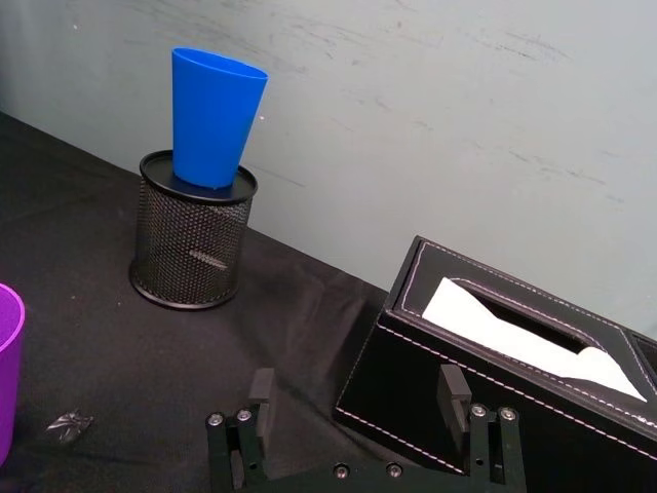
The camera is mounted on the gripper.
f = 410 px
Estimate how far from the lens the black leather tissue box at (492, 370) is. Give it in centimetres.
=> 21.5
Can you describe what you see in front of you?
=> A blue cup stands on an upside-down black mesh holder beside a black tissue box on a dark cloth, with part of a purple cup at the left and your gripper at the bottom.
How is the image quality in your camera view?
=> The picture is reasonably clear, though a little soft and grainy, with dim areas on the dark cloth.
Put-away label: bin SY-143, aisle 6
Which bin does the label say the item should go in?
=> Bin SY-143
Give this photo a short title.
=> Gripper over a dark tabletop
